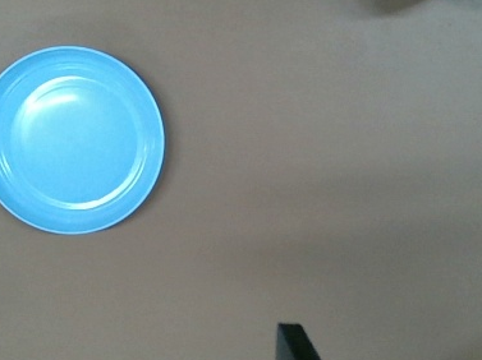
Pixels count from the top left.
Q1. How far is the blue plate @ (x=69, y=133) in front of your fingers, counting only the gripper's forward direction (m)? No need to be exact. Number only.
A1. 0.38

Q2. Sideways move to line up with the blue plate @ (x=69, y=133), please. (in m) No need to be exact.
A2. left 0.09

